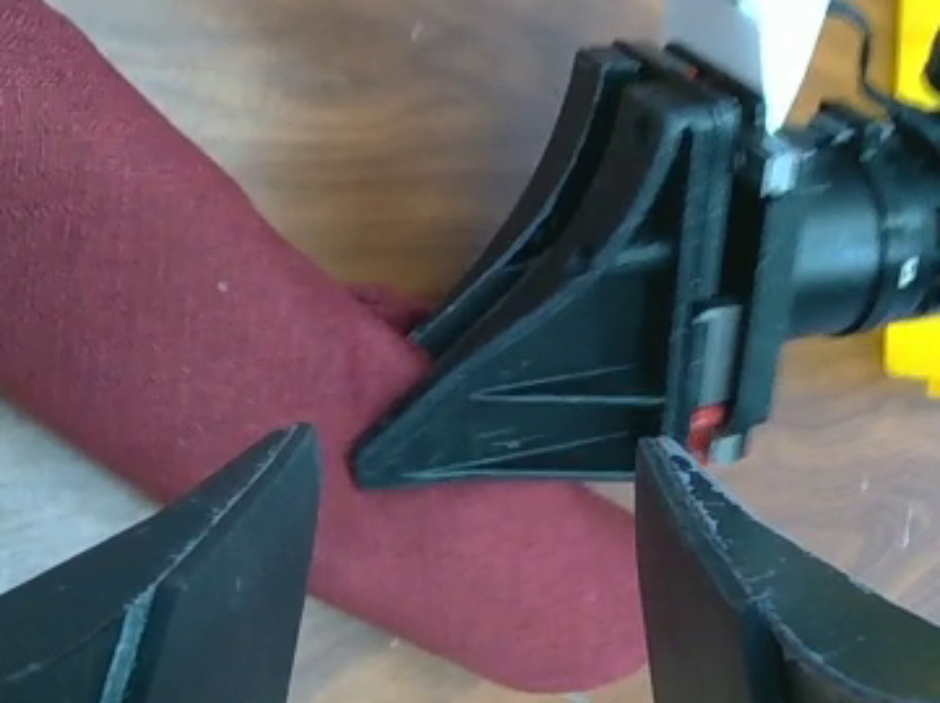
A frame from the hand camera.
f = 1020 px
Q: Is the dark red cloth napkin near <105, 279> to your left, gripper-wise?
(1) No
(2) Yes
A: 2
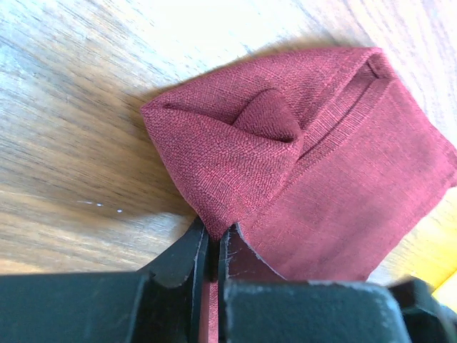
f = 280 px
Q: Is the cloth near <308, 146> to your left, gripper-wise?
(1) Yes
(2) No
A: 2
